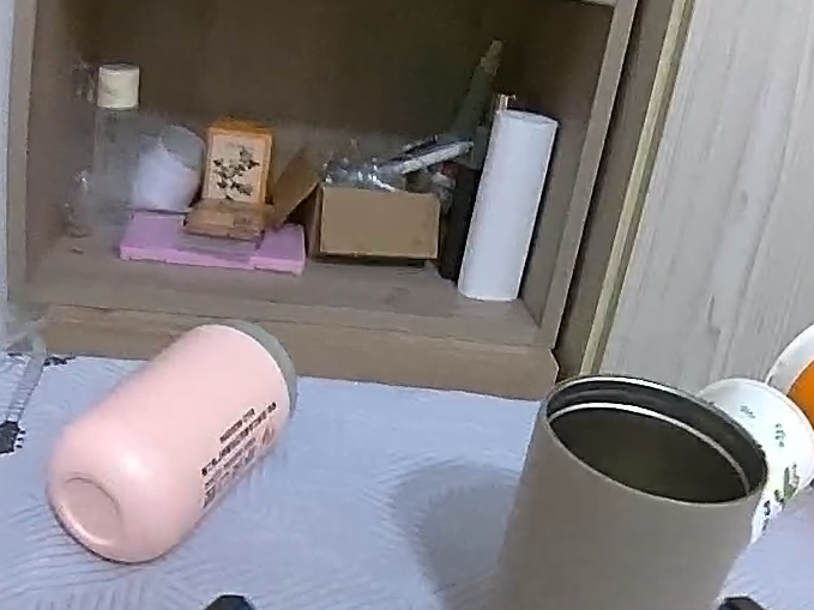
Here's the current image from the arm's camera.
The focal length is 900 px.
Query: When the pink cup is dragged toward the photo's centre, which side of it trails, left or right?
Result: left
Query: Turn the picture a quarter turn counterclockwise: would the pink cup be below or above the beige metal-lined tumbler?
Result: below
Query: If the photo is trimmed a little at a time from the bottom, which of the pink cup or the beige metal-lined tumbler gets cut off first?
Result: the beige metal-lined tumbler
